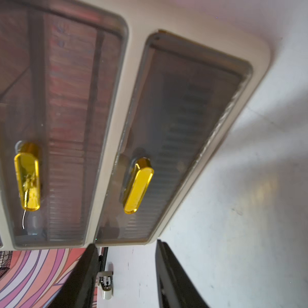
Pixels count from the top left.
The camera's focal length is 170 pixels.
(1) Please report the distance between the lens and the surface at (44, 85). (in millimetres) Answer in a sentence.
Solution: In this image, the depth of the surface at (44, 85) is roughly 83 millimetres.
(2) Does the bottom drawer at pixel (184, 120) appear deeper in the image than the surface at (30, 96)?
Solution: yes
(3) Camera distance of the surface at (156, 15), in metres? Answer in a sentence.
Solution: Looking through the camera, the surface at (156, 15) is about 0.082 metres away.
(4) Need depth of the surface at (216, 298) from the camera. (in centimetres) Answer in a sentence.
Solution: The surface at (216, 298) has a depth from the camera of 13.8 centimetres.
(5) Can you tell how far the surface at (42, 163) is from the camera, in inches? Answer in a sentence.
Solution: The depth of the surface at (42, 163) is 4.1 inches.
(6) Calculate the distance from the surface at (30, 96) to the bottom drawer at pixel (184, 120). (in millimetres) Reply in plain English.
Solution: Straight-line distance, the surface at (30, 96) to the bottom drawer at pixel (184, 120): 93 millimetres.
